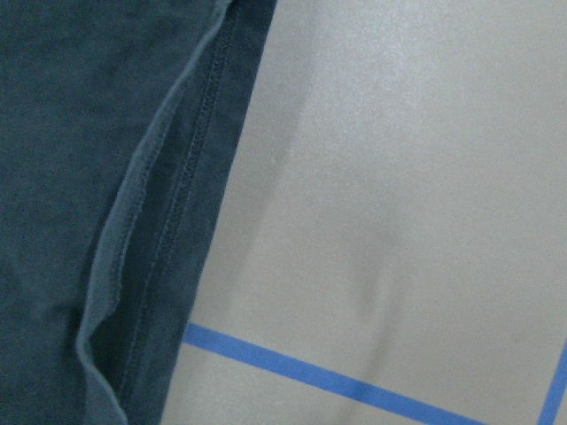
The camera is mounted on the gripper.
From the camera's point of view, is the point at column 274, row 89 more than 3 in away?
yes
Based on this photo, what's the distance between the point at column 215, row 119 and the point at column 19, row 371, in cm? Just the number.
13.2
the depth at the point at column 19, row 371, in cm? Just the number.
16.5
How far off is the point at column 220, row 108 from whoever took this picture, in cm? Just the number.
18.5
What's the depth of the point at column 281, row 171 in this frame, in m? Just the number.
0.195
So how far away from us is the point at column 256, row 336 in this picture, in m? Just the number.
0.193
